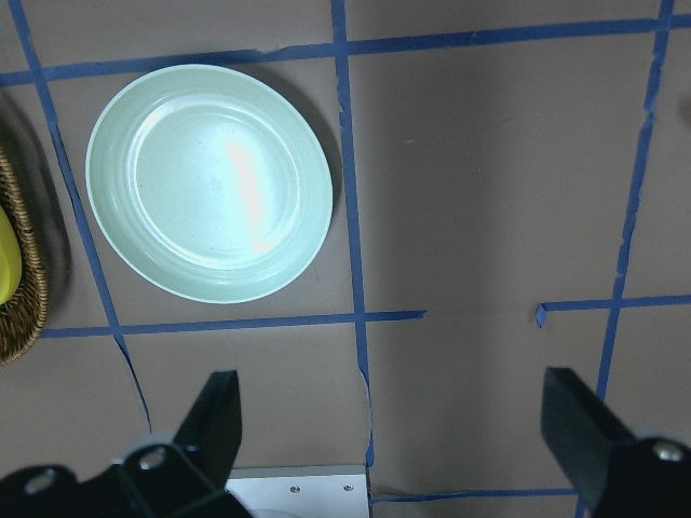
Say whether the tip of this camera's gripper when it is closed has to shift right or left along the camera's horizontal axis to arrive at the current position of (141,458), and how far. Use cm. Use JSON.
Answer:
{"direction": "left", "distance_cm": 5.2}

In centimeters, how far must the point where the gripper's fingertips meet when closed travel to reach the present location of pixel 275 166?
28.5

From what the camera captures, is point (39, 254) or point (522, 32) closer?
point (522, 32)

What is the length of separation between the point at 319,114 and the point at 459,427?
0.349m

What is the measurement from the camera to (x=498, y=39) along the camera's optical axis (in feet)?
1.224

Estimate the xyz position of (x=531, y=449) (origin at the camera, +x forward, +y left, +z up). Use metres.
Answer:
(0.542, -0.191, -0.206)

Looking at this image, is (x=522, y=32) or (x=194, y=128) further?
(x=194, y=128)

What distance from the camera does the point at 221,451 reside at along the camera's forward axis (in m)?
0.125

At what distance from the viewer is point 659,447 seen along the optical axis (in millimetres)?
100

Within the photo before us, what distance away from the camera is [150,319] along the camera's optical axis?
18.90 inches

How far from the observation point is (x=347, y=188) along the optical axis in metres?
0.422

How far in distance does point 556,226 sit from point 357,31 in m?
0.229

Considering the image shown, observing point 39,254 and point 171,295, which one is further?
point 171,295

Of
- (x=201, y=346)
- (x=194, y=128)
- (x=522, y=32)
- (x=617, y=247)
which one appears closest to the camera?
(x=522, y=32)

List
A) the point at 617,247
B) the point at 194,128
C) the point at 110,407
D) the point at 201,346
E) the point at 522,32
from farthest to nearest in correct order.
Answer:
the point at 110,407
the point at 201,346
the point at 617,247
the point at 194,128
the point at 522,32

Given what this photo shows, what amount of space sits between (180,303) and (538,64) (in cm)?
36.7

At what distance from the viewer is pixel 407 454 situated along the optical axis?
1.797 ft

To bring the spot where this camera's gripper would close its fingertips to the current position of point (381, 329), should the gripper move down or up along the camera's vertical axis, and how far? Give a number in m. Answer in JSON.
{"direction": "down", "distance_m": 0.030}

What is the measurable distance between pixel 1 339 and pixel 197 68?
0.318m

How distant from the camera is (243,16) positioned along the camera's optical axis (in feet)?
1.214

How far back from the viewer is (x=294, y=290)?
0.464 metres

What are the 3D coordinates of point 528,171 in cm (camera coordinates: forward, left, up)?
(41.3, -14.3, 7.1)

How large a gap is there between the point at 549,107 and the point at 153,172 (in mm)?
320

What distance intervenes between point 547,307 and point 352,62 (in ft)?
0.911

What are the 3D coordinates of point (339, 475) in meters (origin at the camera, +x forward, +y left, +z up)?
(0.548, 0.015, -0.236)

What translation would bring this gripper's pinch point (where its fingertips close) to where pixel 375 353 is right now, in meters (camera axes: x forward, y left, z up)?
(0.332, -0.009, -0.054)

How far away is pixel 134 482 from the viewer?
0.091m
